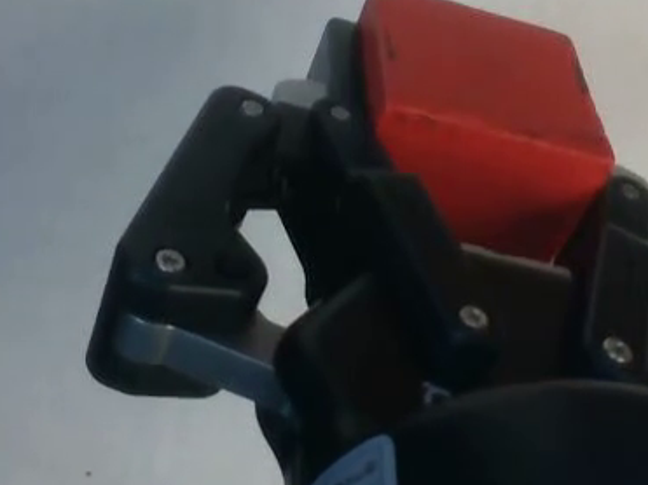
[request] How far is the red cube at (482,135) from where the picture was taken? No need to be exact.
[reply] 18 cm
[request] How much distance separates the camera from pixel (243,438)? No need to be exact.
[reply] 55 cm
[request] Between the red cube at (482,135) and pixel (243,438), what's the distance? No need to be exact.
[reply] 40 cm
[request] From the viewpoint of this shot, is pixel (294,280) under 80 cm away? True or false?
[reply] true
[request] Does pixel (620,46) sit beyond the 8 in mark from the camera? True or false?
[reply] true
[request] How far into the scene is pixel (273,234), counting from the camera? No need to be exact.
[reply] 46 cm
